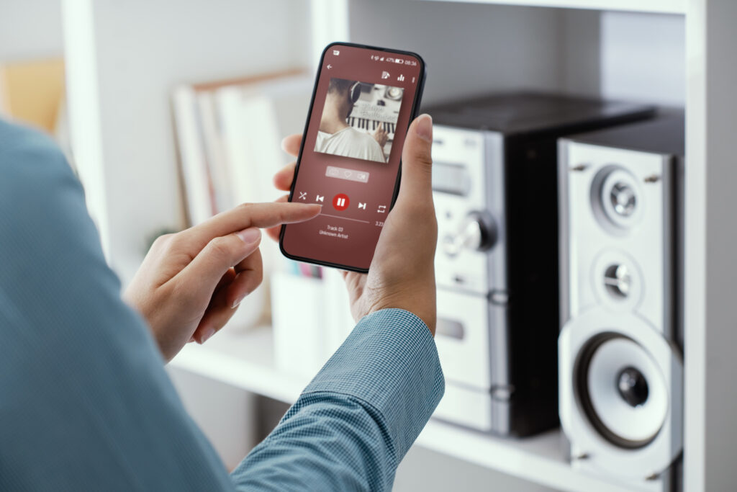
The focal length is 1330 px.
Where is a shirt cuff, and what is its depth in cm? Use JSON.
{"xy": [388, 372], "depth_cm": 84.5}
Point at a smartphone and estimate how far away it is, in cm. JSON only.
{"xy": [352, 153], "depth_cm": 103.4}
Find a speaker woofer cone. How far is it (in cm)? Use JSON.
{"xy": [621, 391], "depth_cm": 114.1}
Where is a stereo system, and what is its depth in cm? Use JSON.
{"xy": [504, 252], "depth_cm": 117.5}
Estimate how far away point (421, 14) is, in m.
1.297
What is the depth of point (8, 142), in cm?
66.5
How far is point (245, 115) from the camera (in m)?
1.486
